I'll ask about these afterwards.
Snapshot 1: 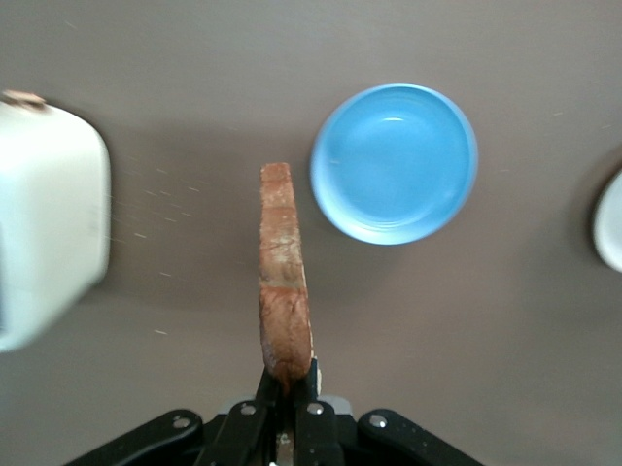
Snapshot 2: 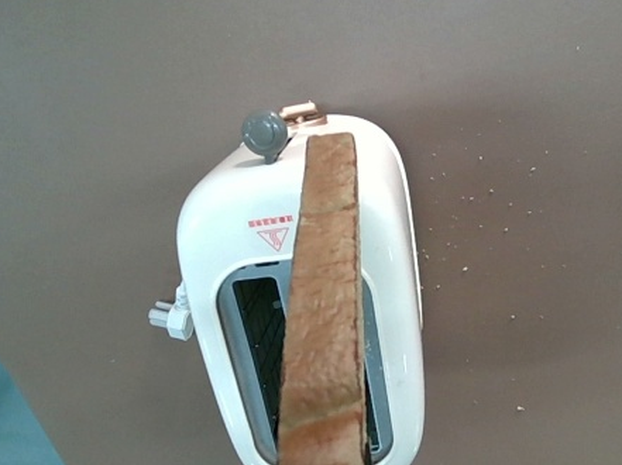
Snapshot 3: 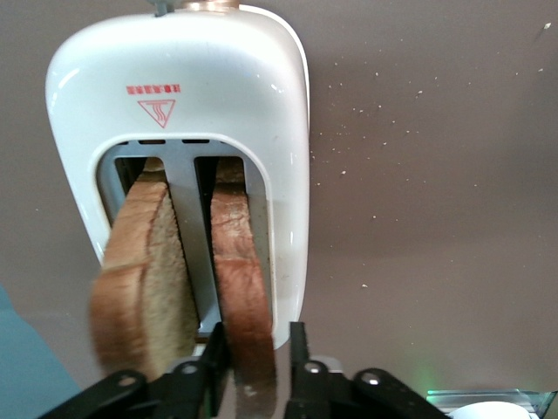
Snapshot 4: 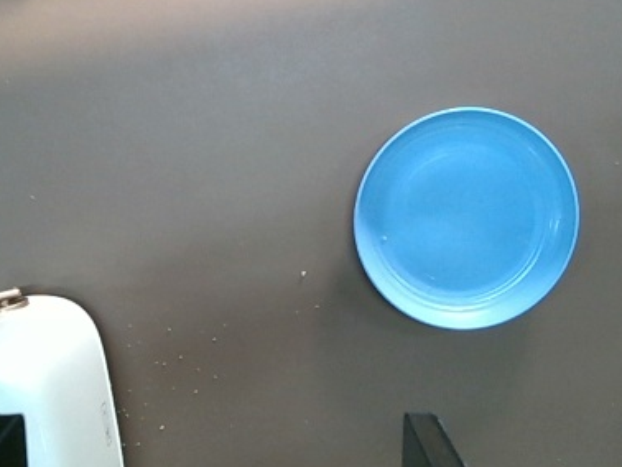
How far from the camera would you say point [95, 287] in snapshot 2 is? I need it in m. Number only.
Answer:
0.508
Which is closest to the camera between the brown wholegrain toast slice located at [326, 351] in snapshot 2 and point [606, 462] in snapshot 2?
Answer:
brown wholegrain toast slice located at [326, 351] in snapshot 2
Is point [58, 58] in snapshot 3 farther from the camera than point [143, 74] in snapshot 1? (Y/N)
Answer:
N
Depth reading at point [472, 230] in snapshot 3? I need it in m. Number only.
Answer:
0.371
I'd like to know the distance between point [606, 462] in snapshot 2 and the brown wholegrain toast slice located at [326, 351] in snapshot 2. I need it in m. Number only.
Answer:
0.520
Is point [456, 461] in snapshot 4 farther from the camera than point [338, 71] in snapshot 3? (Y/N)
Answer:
N
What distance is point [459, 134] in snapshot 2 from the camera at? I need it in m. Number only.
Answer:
0.419
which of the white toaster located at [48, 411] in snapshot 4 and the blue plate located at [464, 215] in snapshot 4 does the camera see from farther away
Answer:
blue plate
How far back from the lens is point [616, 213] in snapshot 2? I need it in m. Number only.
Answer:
0.422
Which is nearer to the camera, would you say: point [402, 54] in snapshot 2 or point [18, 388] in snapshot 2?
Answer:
point [402, 54] in snapshot 2
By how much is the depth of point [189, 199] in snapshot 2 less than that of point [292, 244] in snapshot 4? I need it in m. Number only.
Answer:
0.284
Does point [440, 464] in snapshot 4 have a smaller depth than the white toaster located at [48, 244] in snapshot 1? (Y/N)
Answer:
Y
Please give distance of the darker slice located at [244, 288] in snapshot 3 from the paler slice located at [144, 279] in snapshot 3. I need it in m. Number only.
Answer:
0.042
